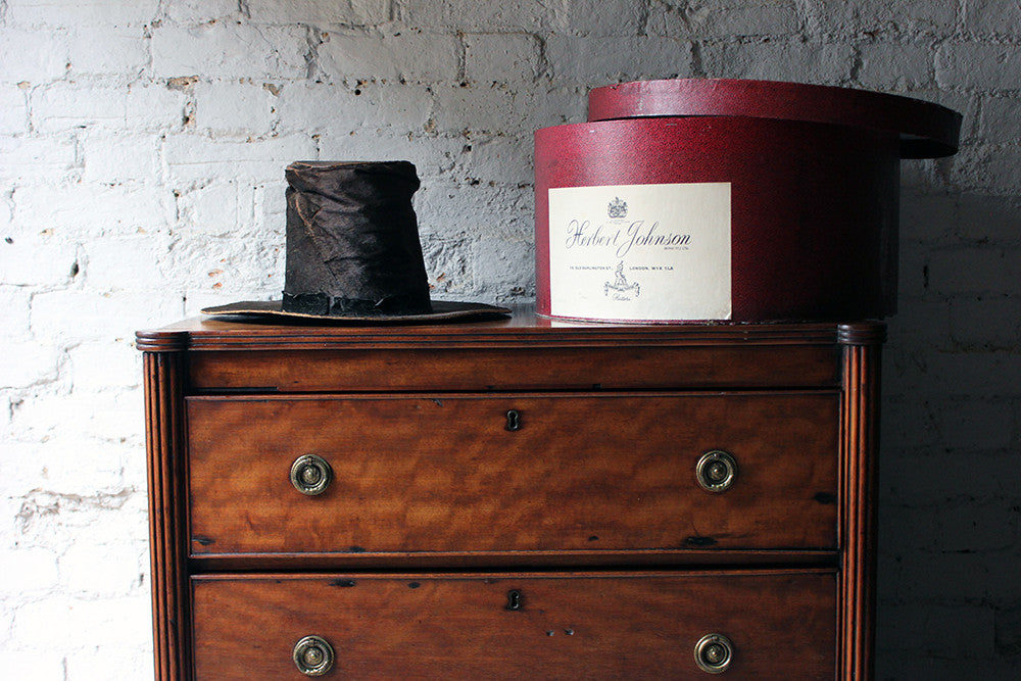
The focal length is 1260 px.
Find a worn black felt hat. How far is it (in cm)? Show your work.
Pixel: (355, 247)
Edge pixels: (285, 174), (453, 318)
Span in pixels = √((453 - 285)² + (318 - 174)²) = 221 px
Actual span ≈ 22.8 cm
Distance = focal length · actual span / span in pixels = 1260 · 22.8 / 221 = 130.0 cm
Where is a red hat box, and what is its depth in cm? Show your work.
Pixel: (728, 202)
Edge pixels: (535, 227), (955, 150)
Span in pixels = √((955 - 535)² + (227 - 150)²) = 427 px
Actual span ≈ 41.4 cm
Distance = focal length · actual span / span in pixels = 1260 · 41.4 / 427 = 122.2 cm
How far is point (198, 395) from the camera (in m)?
1.21
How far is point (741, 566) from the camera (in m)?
1.23
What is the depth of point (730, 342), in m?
1.20
